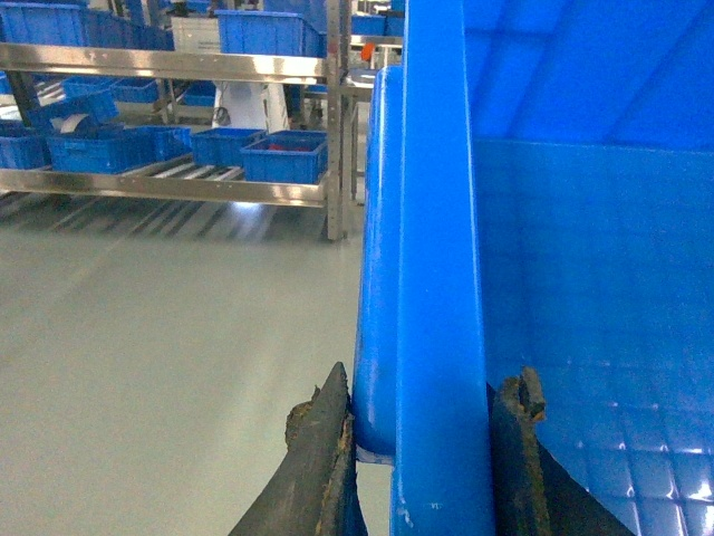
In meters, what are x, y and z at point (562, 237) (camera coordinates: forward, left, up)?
(0.274, -0.117, 0.025)

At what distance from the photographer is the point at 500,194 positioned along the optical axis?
284 mm

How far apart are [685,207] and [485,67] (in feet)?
0.55

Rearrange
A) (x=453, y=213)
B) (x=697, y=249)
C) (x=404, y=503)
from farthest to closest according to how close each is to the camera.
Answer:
(x=697, y=249) → (x=453, y=213) → (x=404, y=503)

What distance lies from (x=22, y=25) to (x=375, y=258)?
2.37 metres

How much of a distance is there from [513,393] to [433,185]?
0.143 ft

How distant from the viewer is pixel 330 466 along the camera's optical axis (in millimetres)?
69

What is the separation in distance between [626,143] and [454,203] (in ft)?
0.88

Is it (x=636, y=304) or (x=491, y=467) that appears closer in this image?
(x=491, y=467)

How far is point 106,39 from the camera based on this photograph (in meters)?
1.88

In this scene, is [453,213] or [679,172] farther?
[679,172]

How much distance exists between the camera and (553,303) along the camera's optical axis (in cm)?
25.8

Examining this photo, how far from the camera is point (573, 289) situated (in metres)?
0.26

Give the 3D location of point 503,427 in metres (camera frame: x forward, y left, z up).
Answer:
(0.073, -0.022, -0.024)

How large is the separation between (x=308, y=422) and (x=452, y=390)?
2.6 cm

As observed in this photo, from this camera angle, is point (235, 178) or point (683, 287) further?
point (235, 178)

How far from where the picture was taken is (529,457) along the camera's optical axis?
0.219 ft

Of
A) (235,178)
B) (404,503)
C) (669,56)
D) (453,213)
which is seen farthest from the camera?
(235,178)

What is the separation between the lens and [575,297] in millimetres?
259

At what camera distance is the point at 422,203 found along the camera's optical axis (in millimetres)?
92

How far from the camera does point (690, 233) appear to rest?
0.907ft

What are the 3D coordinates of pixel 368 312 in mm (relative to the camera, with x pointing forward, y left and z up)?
(94, 0, -7)

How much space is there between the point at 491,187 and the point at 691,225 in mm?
125
